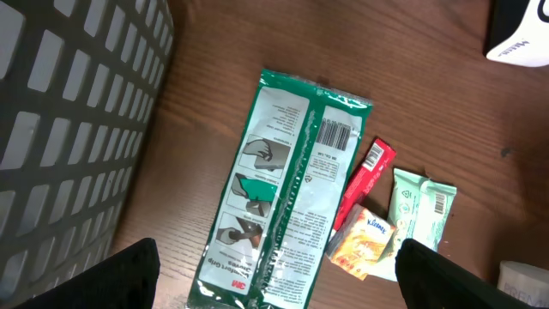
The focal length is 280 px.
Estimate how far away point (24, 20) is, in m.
0.10
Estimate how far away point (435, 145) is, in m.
0.36
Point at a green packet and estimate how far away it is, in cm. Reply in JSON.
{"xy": [304, 129], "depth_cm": 32.6}
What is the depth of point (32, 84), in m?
0.11
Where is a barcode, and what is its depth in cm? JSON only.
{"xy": [334, 132], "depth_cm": 32.8}
